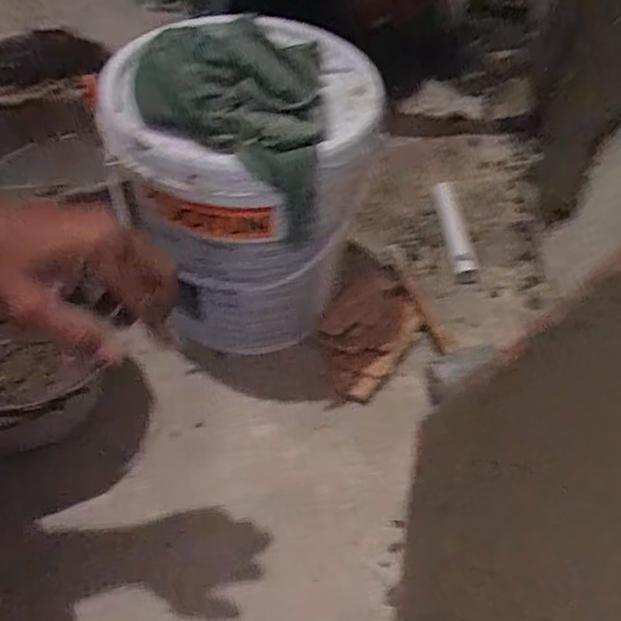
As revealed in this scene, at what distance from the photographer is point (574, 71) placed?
118.8cm

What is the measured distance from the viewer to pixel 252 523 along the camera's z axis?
2.167 feet

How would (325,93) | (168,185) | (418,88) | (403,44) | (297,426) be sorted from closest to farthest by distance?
(168,185) → (325,93) → (297,426) → (403,44) → (418,88)

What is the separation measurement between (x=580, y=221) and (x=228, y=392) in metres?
0.58

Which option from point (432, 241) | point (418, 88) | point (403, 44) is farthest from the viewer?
point (418, 88)

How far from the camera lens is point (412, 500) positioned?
2.168ft

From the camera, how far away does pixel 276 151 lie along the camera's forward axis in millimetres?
562

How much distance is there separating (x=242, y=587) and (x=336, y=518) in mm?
132

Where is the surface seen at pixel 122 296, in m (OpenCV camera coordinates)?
(-0.254, -0.018, 0.757)

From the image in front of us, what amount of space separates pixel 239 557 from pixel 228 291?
1.046 feet

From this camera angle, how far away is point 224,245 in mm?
645

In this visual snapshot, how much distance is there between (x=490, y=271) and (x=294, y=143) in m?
0.50

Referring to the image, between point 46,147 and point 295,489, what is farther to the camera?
point 46,147

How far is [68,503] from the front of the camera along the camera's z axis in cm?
67.1

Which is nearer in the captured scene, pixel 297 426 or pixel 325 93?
pixel 325 93

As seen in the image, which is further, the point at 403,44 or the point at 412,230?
the point at 403,44

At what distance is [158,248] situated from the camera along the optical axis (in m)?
0.68

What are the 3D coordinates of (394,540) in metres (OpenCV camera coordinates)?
(0.098, 0.268, 0.639)

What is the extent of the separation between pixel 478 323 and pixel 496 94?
2.409 feet

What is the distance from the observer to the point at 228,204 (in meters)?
0.59

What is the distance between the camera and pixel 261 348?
2.670ft

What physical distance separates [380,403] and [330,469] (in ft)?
0.40

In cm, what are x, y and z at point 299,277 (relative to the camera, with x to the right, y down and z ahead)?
(-1.4, -4.0, 68.5)
